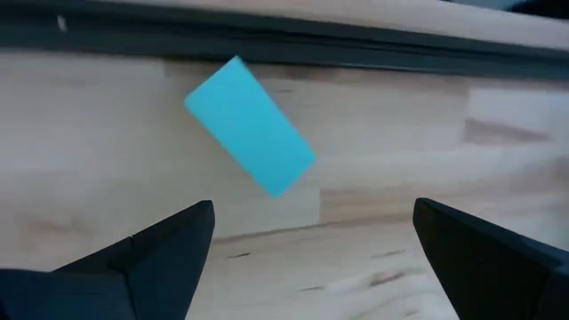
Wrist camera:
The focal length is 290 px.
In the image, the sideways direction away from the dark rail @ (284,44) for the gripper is right.
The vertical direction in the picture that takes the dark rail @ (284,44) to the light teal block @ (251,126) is down.
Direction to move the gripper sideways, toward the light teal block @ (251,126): left.
